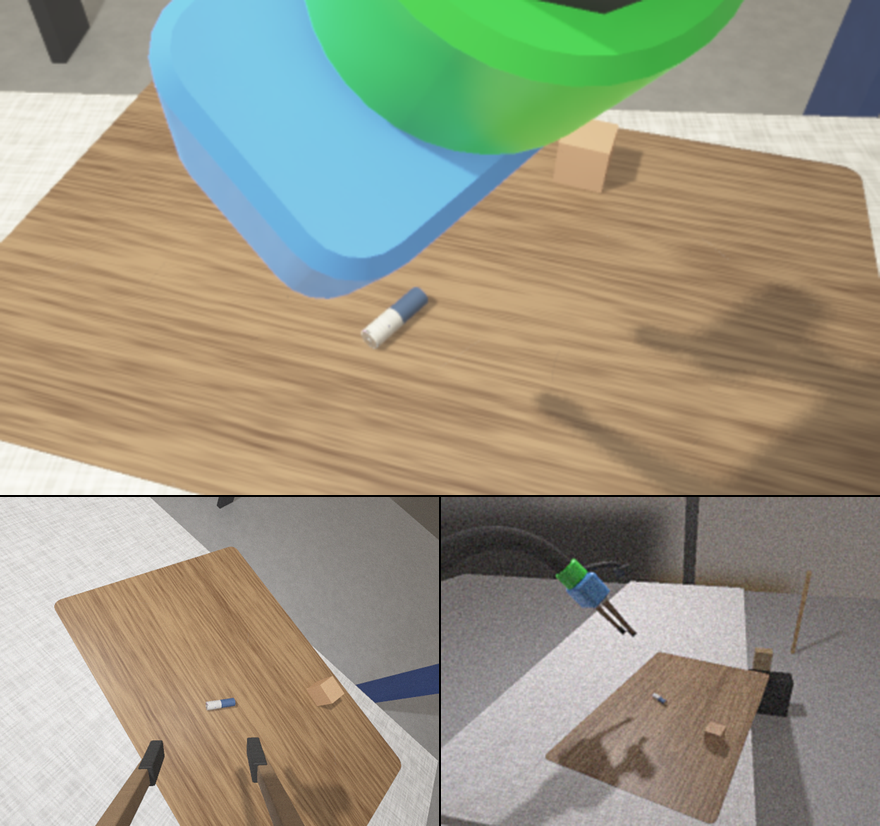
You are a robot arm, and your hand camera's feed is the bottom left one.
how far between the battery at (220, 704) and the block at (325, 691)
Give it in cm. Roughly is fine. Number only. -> 20
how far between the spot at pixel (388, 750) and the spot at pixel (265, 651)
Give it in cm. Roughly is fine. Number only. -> 33
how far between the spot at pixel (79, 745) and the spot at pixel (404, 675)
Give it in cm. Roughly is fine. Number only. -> 168
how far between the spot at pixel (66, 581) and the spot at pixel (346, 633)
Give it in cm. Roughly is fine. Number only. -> 200
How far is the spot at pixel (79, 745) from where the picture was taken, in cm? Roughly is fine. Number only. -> 27
